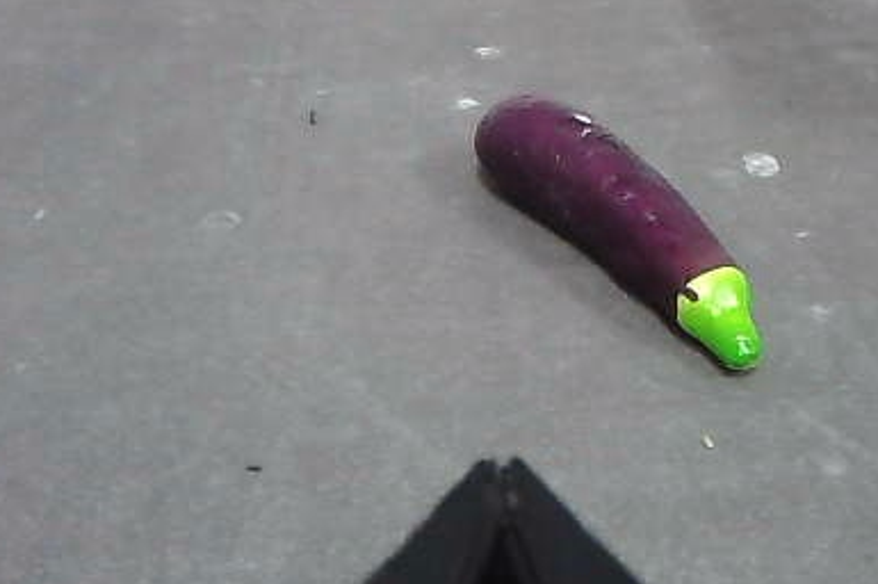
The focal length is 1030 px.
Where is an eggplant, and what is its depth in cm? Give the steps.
Location: (550, 156)
Edges: (602, 263), (665, 181)
Span in the image = sqrt((665 - 602)^2 + (263 - 181)^2) = 103 px
True span ≈ 3.7 cm
Distance from the camera = focal length * true span / span in the image = 1030 * 3.7 / 103 = 37.0 cm
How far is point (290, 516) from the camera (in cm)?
28.8
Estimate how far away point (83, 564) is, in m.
0.276
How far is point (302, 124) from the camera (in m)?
0.499
